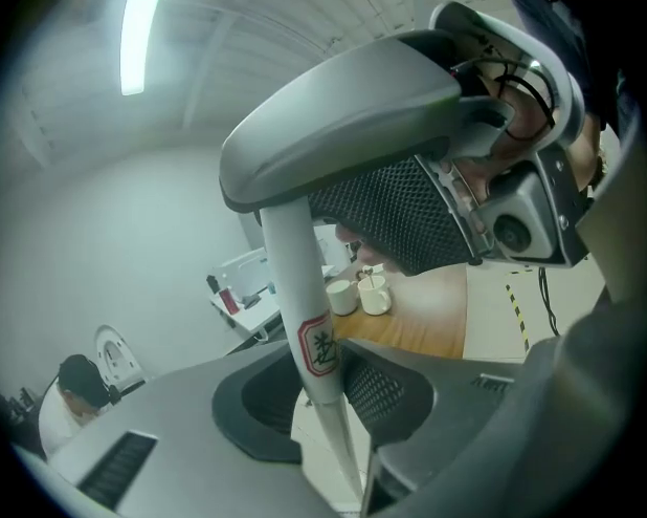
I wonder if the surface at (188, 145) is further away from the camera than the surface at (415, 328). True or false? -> true
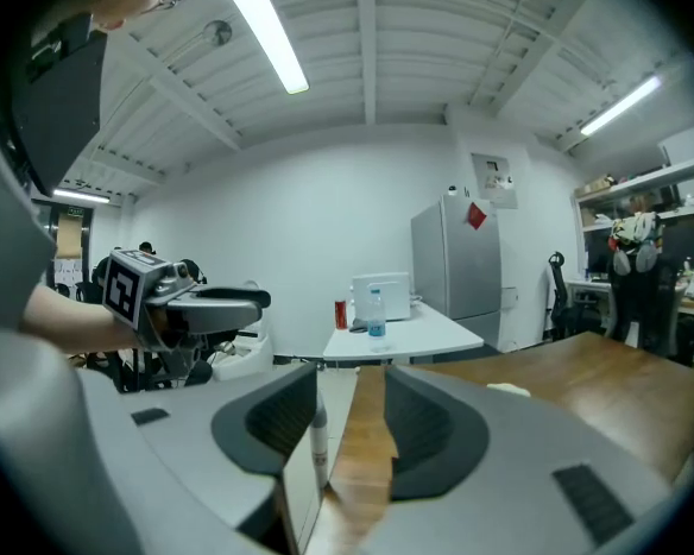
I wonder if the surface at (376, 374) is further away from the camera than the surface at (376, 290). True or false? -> false
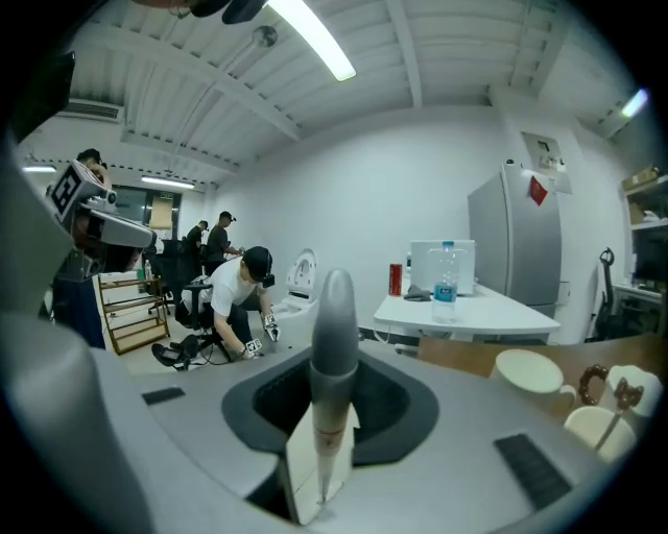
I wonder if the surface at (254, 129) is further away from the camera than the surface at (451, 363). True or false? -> true
